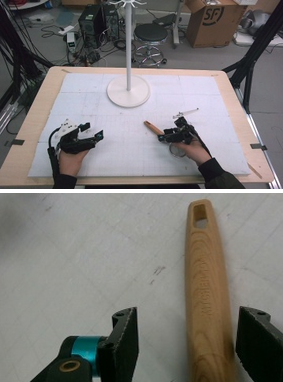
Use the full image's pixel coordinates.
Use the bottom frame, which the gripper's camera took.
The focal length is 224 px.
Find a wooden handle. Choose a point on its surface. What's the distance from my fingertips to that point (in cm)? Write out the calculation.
Where the fingertips would meet: pixel (182, 329), depth ≈ 11.2 cm
Wooden handle: pixel (206, 301), depth ≈ 11.4 cm
Ahead = object depth - fingertip depth = 11.4 - 11.2 = 0.2 cm
Right of the fingertips ≈ 1.3 cm
Down from the fingertips ≈ -1.4 cm
Distance = sqrt(ahead^2 + right^2 + down^2) = sqrt(0.2^2 + 1.3^2 + (-1.4)^2) = 1.9 cm
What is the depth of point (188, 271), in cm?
12.9
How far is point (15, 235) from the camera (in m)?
0.27
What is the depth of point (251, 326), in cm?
8.3
